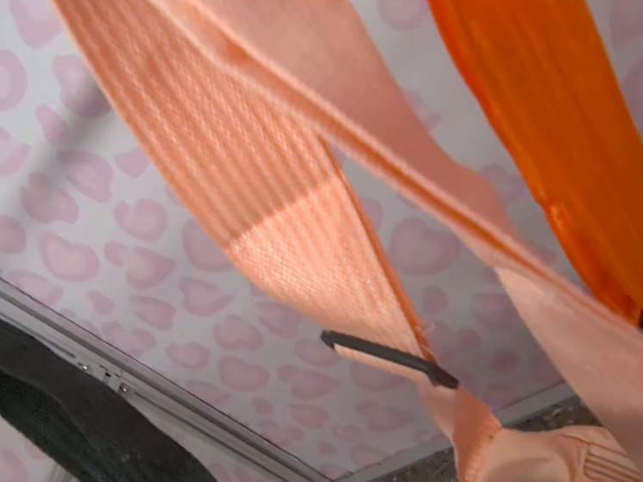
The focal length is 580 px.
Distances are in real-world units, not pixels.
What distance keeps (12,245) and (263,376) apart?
34.5cm

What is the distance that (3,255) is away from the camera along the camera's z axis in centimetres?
68.3

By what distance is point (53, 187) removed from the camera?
2.038 feet

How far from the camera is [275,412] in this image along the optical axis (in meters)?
0.764

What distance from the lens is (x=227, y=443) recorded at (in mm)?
790

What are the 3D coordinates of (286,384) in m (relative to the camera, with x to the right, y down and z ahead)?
(-0.047, 0.174, 0.739)

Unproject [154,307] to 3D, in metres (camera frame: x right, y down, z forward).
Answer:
(-0.209, 0.078, 0.700)

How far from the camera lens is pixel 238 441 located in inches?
31.13

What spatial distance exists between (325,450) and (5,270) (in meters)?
0.477

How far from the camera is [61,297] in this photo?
71.0 cm

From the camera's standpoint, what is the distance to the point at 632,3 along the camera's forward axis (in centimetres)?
44.9

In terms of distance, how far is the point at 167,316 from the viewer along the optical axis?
70.3cm

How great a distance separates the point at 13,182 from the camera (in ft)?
2.040

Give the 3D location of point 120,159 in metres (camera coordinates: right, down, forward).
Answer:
(-0.209, -0.077, 0.588)
